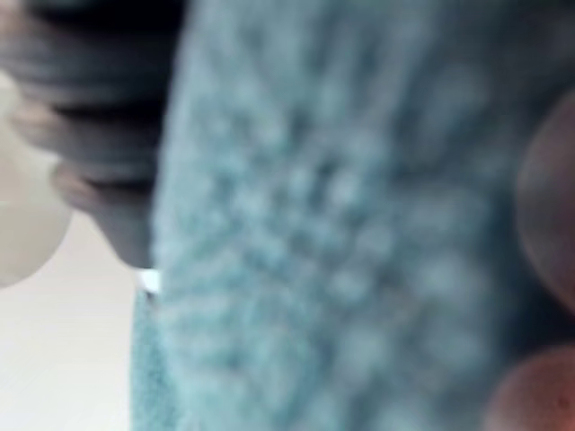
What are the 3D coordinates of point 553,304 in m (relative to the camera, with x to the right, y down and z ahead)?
(0.037, 0.011, 0.036)

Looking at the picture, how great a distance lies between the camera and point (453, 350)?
1.54 inches

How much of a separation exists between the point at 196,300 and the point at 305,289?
25 millimetres

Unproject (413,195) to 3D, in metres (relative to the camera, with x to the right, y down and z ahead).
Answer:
(0.021, -0.005, 0.043)

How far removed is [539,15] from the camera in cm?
3.5

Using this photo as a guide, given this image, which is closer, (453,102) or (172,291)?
(453,102)

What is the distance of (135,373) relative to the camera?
4.08 inches

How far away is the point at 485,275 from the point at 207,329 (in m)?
0.051

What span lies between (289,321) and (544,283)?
38 millimetres

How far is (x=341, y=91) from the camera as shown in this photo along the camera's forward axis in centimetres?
4.5

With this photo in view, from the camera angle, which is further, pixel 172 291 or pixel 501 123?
pixel 172 291

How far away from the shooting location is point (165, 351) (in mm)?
71

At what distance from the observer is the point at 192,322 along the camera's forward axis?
0.197 ft

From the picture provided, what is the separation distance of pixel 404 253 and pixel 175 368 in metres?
0.057

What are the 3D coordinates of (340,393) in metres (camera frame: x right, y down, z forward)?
(0.010, 0.028, 0.045)

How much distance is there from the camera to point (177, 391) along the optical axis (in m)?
0.063

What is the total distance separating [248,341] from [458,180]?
46mm

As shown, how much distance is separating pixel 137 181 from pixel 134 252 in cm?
1.8

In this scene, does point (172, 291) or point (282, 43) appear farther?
point (172, 291)

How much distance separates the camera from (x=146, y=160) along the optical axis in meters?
0.052

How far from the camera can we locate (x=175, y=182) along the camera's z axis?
0.063 metres
